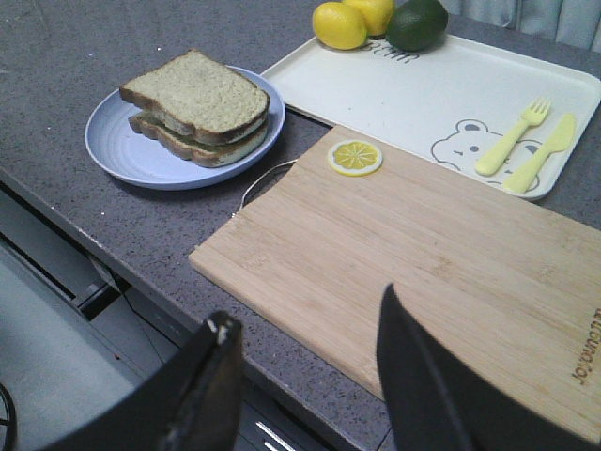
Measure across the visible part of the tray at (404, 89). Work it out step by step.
Physical size ≈ 37.8 cm
Opposite edges: (308, 41), (577, 144)
Size in pixels = √((577 - 308)² + (144 - 41)²) = 288 px
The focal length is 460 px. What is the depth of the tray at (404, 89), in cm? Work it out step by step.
Distance = focal length · physical size / size in pixels = 460 · 37.8 / 288 = 60.4 cm
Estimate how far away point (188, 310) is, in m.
0.393
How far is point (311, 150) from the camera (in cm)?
50.4
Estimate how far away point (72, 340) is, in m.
1.343
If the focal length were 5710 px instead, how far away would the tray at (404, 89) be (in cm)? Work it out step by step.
Distance = focal length · physical size / size in pixels = 5710 · 37.8 / 288 = 749.4 cm
